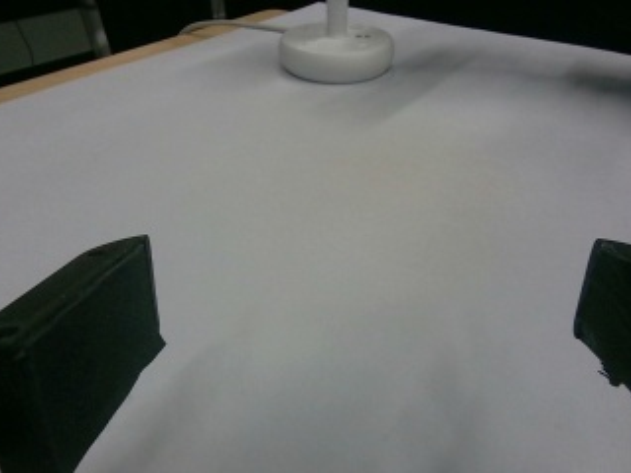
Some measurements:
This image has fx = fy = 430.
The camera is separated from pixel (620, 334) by 6.5 cm.
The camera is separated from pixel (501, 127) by 34.3 cm.
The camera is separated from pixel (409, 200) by 26.7 cm.
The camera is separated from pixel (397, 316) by 19.7 cm.
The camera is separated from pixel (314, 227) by 24.7 cm.
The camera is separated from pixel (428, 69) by 44.3 cm.
